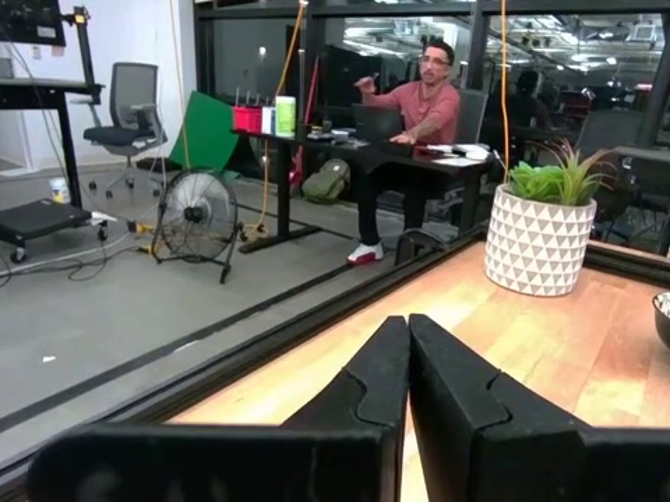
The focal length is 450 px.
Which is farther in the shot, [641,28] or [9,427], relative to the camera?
[641,28]

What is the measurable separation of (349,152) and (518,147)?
1.680 meters

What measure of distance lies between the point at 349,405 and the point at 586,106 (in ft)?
11.664

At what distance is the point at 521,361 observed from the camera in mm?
438

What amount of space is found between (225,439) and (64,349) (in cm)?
212.9

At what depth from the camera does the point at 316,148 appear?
2.321 metres

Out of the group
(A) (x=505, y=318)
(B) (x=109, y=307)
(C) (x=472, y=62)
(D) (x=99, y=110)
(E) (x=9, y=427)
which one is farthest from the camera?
(D) (x=99, y=110)

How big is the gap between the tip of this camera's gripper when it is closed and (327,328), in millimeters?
377

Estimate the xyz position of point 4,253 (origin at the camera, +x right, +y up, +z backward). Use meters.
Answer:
(-1.883, -0.013, -2.700)

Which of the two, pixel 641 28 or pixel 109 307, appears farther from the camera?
pixel 641 28

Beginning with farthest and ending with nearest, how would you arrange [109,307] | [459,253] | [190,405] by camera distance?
[109,307]
[459,253]
[190,405]

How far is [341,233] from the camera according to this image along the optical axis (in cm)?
329.3

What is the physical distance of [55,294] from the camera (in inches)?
89.45

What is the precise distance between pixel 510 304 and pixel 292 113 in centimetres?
205.6

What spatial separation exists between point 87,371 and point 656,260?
5.938 feet

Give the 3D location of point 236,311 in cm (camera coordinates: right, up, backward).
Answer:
(-46.4, -29.0, -218.9)

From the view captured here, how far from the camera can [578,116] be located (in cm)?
302.3

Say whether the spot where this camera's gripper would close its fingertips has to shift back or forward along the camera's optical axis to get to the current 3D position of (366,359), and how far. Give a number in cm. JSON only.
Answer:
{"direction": "back", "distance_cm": 3.0}

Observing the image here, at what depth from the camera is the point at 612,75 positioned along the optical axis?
288.8cm

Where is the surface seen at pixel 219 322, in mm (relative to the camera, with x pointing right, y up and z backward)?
(-517, -326, -2083)

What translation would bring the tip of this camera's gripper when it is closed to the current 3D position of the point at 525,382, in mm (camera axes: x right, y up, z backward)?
(159, -102, -297)

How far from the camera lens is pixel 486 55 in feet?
10.413

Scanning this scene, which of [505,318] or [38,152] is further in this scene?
[38,152]

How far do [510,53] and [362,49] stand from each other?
1.111 metres

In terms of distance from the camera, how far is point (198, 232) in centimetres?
258.5

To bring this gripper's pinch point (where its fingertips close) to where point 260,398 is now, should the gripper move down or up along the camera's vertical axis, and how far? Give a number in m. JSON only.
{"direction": "down", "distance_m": 0.098}

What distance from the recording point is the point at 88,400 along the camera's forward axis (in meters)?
1.557
